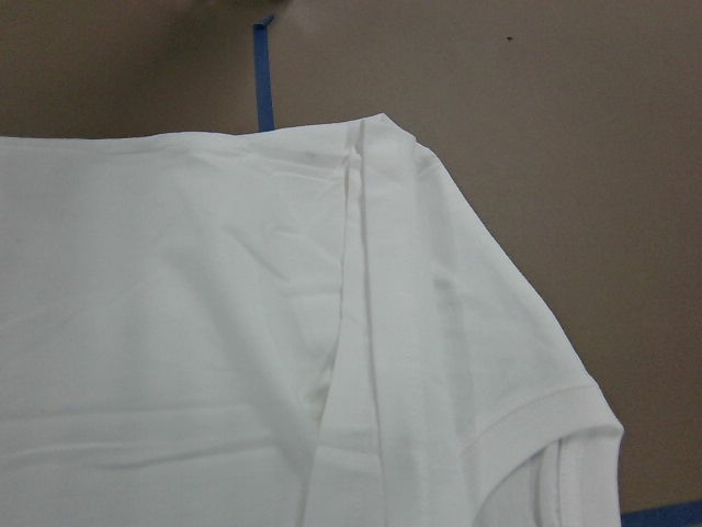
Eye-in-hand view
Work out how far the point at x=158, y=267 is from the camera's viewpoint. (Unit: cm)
Its depth is about 27.2 cm.
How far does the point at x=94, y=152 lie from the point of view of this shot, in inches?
Around 11.7 in.
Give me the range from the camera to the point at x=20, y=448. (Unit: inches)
The depth is 8.8 in.
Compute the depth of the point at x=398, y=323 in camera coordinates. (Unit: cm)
It's 26.7 cm away.
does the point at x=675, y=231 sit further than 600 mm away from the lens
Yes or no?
no
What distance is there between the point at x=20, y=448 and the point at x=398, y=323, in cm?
About 18.4 cm apart.
